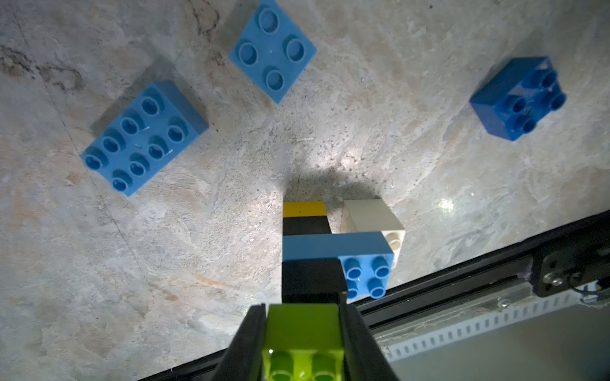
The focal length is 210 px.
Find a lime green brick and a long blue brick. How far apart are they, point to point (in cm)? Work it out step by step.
Lime green brick: pixel (303, 343), depth ≈ 7.0 cm
Long blue brick: pixel (159, 123), depth ≈ 11.7 cm
Difference across the image ≈ 11.3 cm
Depth difference = 11.7 - 7.0 = 4.7 cm
Straight-line distance = sqrt(difference across the image^2 + depth difference^2) = sqrt(11.3^2 + 4.7^2) = 12.2 cm
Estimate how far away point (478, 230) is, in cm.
19.2
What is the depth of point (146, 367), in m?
0.257
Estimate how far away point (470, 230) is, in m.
0.192
